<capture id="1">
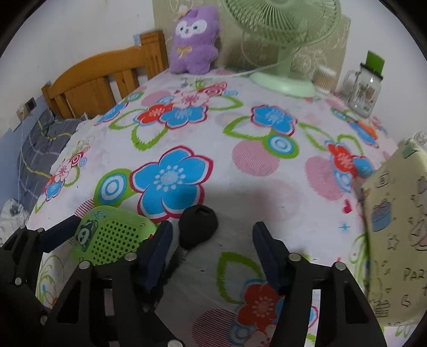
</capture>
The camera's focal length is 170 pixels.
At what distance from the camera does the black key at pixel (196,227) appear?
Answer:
12.5 centimeters
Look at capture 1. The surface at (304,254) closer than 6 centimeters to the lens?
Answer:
no
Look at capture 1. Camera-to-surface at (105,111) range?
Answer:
62.2 centimeters
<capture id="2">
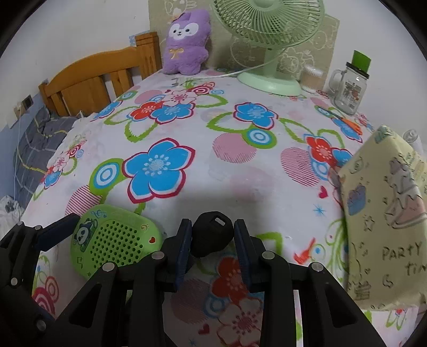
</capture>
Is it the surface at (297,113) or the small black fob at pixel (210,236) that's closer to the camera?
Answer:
the small black fob at pixel (210,236)
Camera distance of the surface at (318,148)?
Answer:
20.8 centimeters
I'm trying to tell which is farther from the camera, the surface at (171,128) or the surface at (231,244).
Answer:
the surface at (171,128)
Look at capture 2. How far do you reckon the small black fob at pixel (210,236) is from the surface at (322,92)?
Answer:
54.8 centimeters
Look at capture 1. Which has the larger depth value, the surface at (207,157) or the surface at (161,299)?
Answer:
the surface at (207,157)
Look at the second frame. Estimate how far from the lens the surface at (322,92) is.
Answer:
39.6 centimeters
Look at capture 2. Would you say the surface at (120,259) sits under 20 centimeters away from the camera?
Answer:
yes
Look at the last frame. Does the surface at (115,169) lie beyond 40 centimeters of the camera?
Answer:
no
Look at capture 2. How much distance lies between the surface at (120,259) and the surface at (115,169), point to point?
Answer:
11.5 centimeters
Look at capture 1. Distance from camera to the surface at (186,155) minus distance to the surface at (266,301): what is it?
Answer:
9.2 centimeters
